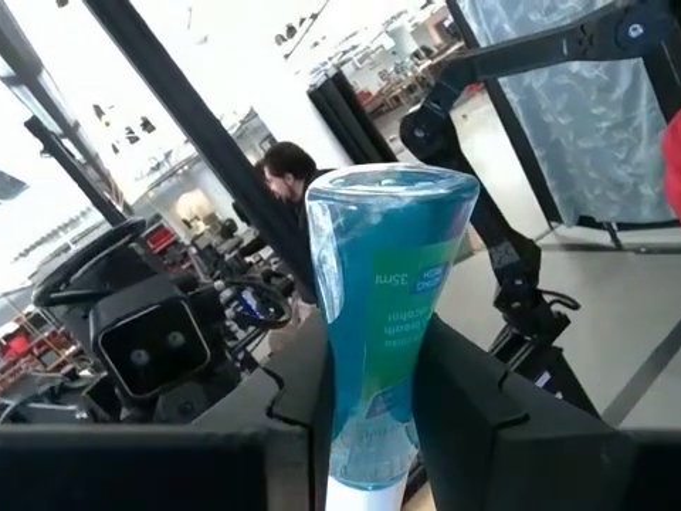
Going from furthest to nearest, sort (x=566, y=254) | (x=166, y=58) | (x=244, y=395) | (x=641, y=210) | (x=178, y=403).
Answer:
1. (x=566, y=254)
2. (x=641, y=210)
3. (x=166, y=58)
4. (x=178, y=403)
5. (x=244, y=395)

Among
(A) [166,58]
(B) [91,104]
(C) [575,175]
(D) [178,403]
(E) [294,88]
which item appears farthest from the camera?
(E) [294,88]

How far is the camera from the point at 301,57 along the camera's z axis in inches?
163.81

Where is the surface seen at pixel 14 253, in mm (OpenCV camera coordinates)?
(-2640, -17, 3636)

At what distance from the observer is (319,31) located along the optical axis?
4.192 meters

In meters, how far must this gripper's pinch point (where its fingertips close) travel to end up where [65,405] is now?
0.390

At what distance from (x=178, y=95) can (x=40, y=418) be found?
33.9cm

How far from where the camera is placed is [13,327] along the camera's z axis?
144.26 inches

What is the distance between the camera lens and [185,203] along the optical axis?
12.764ft

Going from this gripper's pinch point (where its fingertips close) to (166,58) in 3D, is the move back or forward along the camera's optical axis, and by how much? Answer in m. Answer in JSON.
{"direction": "forward", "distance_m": 0.366}

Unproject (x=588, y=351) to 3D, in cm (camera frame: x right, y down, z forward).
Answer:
(96.0, 37.2, 179.0)

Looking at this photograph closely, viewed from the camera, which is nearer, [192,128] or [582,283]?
[192,128]

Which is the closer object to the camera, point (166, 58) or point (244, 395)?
point (244, 395)

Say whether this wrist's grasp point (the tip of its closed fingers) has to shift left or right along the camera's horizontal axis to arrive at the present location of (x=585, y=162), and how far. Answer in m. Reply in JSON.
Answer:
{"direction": "right", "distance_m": 1.069}

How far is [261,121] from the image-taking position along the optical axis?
4.122 m

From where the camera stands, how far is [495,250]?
2.236 feet

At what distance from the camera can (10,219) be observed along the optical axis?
11.808ft

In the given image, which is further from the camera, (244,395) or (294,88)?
(294,88)

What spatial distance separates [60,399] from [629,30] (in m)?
0.676

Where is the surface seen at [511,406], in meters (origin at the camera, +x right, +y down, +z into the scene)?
(0.024, 0.021, 0.064)

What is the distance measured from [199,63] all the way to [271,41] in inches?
26.27

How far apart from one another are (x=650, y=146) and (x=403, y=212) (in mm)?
2079

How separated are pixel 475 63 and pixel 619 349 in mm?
1541

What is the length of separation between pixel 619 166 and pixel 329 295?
2188mm

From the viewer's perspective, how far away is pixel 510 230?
670 mm

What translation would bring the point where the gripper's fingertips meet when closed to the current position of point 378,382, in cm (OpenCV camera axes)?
(0.0, 0.6, -1.4)

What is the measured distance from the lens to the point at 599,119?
6.089 feet
